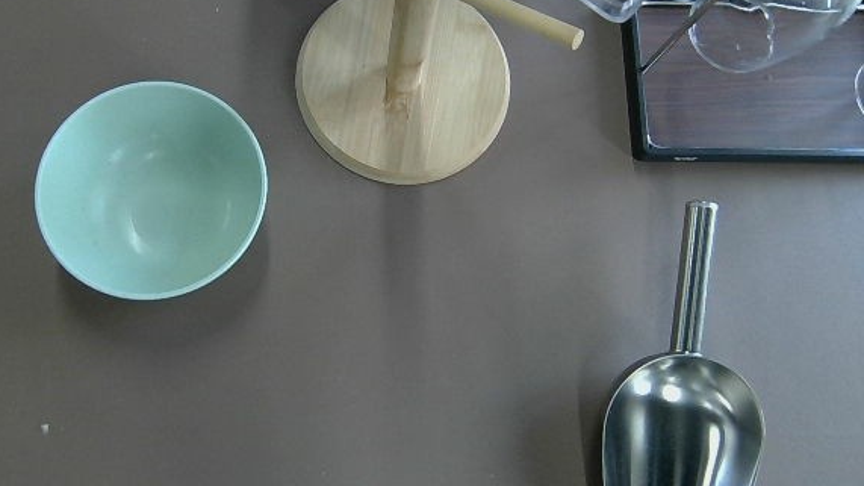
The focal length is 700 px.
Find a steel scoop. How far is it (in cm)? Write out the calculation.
Pixel: (684, 479)
Endpoints: (614, 388), (759, 406)
Apparent size = √((759 − 614)² + (406 − 388)²) = 146 px
Physical size ≈ 8.5 cm
Distance = focal length × physical size ÷ apparent size = 700 × 8.5 ÷ 146 = 40.8 cm
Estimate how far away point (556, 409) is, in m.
0.454
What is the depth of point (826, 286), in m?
0.482
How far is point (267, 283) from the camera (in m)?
0.461
